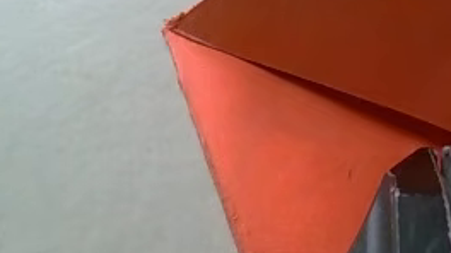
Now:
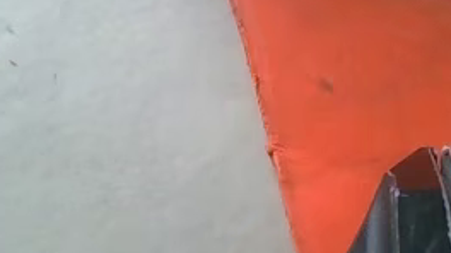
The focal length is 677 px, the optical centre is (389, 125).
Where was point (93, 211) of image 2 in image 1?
out of view
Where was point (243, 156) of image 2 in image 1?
out of view
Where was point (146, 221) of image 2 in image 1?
out of view
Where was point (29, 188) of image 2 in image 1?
out of view
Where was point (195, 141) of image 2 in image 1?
out of view
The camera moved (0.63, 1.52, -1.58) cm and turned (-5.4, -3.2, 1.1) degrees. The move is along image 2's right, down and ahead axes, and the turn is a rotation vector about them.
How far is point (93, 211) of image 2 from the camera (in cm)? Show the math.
Match in image 1: out of view, so can't triangulate
Estimated depth: about 10.2 cm
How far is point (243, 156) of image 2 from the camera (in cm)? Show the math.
Match in image 1: out of view, so can't triangulate
Estimated depth: about 10.7 cm
